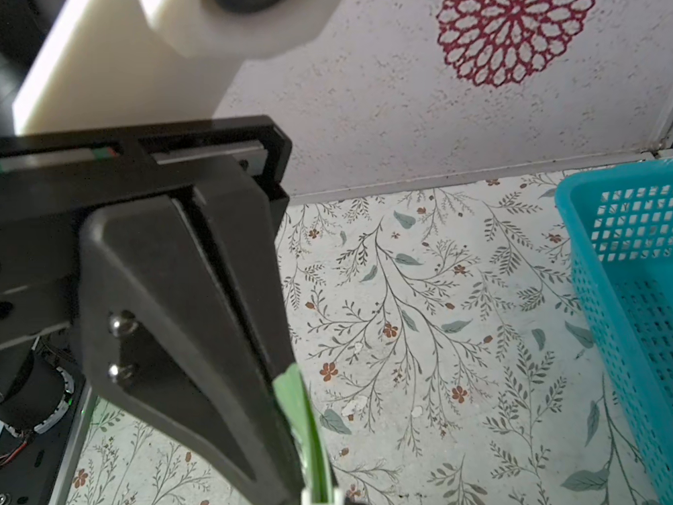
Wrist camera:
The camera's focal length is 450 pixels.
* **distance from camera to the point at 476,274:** 51 centimetres
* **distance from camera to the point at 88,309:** 11 centimetres
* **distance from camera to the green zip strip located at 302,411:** 10 centimetres
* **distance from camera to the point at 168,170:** 11 centimetres
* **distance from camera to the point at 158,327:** 10 centimetres
